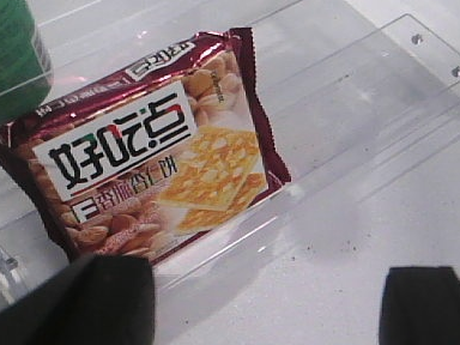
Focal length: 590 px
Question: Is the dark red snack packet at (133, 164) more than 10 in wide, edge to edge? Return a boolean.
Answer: false

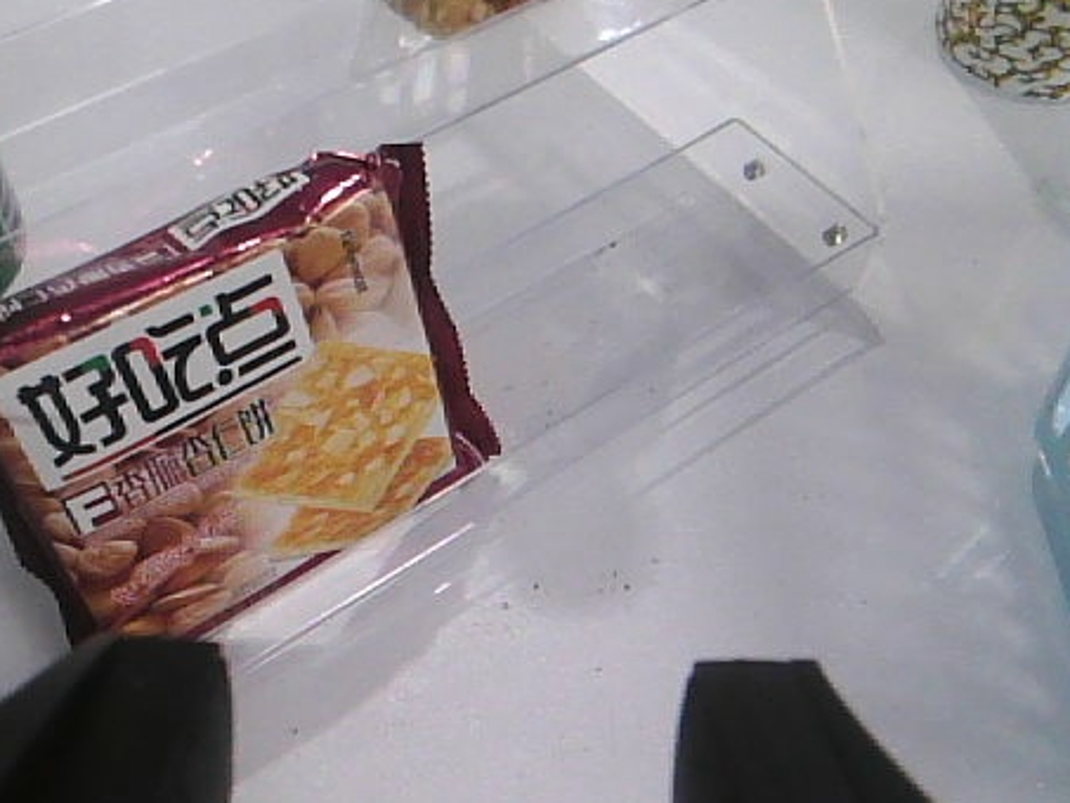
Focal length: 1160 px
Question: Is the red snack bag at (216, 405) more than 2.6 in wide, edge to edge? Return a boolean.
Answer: true

